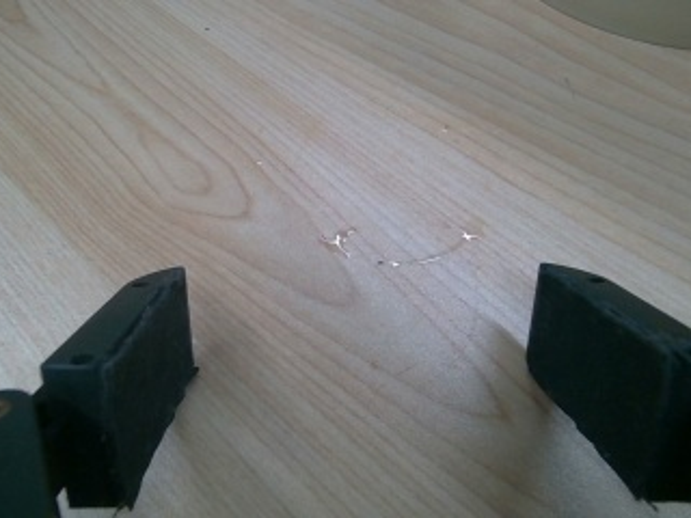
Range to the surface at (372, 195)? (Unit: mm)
126 mm.
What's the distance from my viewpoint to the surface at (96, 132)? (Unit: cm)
13.4 cm.
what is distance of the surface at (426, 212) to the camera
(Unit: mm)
124 mm.
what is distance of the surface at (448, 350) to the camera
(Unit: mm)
106 mm.
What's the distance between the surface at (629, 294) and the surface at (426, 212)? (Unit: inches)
2.2 in.
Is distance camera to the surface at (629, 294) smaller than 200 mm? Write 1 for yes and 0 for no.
1
